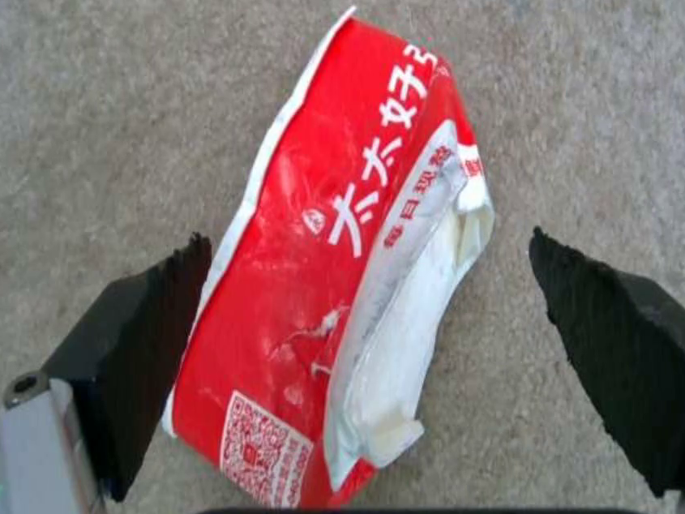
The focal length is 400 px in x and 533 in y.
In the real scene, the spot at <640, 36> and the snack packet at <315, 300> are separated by 176 mm, point to point.
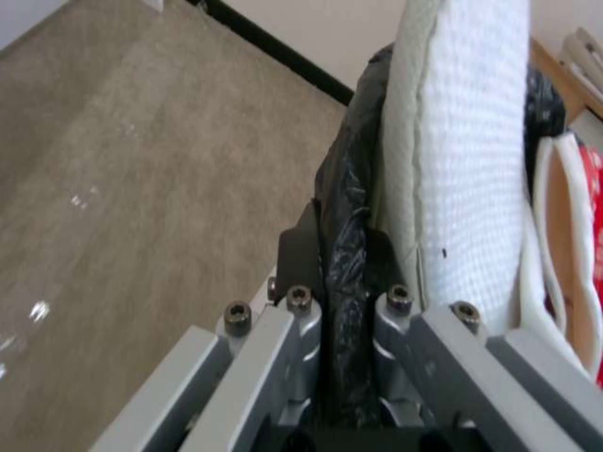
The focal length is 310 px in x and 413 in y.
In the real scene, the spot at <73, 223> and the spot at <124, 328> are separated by 153 mm, point to point.
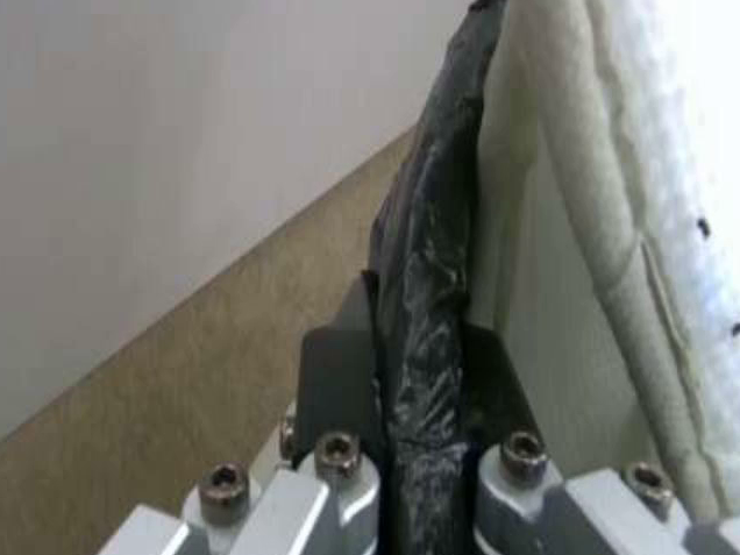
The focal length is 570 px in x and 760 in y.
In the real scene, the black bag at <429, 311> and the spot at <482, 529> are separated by 33 mm, point to point.
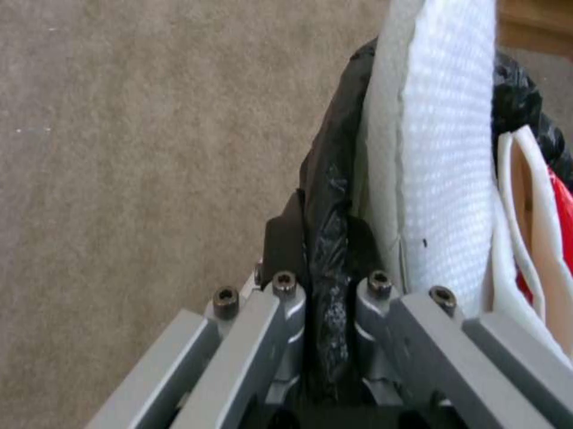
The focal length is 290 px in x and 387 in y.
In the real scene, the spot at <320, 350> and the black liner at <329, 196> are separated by 40 mm, point to point.
